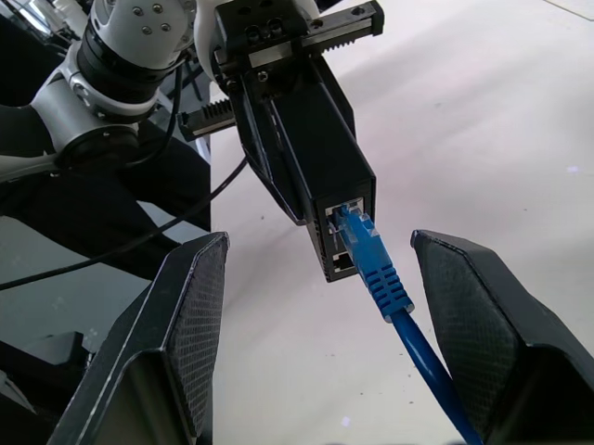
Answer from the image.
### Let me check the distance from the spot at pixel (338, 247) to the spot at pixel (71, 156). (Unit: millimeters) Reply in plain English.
The vector from the spot at pixel (338, 247) to the spot at pixel (71, 156) has a length of 228mm.

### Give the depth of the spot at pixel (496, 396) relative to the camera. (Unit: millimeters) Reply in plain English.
The depth of the spot at pixel (496, 396) is 64mm.

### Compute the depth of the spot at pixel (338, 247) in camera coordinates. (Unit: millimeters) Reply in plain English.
The camera is separated from the spot at pixel (338, 247) by 120mm.

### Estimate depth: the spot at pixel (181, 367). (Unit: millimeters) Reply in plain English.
The image puts the spot at pixel (181, 367) at a depth of 62mm.

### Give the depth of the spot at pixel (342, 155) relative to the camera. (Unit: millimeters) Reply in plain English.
The estimated depth of the spot at pixel (342, 155) from the camera is 109mm.

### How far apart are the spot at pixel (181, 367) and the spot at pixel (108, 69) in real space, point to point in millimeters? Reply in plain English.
The estimated distance from the spot at pixel (108, 69) to the spot at pixel (181, 367) is 225mm.

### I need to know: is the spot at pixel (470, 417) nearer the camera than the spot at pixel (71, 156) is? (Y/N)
Y.

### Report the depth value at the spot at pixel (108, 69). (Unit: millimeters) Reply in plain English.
The distance from the camera to the spot at pixel (108, 69) is 226mm.

